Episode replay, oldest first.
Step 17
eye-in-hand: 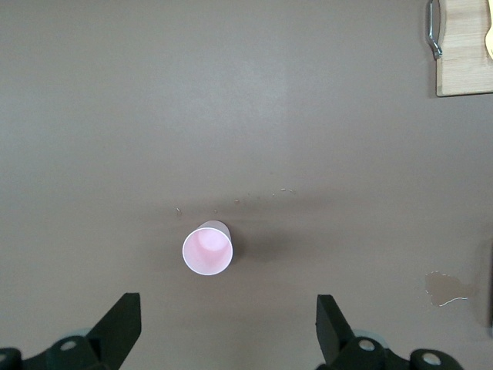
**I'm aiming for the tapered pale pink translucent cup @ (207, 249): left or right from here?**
left

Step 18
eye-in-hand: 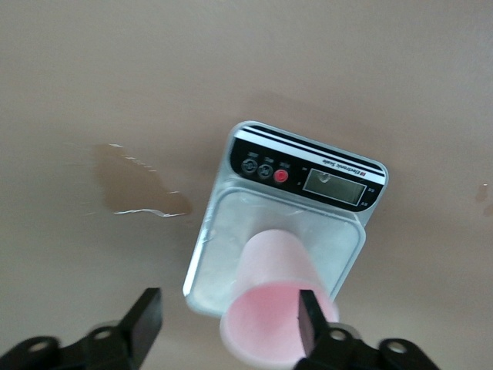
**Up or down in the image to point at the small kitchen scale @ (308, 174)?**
up

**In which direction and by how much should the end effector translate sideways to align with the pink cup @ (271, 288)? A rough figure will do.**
right: 1 in

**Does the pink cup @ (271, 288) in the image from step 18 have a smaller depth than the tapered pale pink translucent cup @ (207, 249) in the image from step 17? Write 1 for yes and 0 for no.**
1

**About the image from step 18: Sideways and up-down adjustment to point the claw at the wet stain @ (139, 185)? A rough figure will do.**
left: 4 in, then up: 2 in

